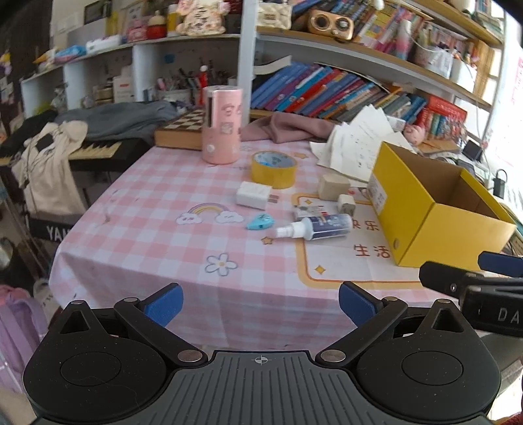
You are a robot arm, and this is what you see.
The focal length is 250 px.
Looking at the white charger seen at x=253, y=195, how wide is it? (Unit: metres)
Around 0.053 m, I'd say.
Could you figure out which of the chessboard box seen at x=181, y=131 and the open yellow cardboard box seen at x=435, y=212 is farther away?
The chessboard box is further away.
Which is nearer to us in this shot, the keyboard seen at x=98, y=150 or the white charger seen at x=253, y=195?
The white charger is nearer the lens.
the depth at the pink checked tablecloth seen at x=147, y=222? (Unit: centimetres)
I'd estimate 35.2 cm.
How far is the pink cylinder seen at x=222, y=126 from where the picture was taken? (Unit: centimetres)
46.0 cm.
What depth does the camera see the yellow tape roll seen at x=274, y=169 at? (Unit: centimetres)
43.5 cm.
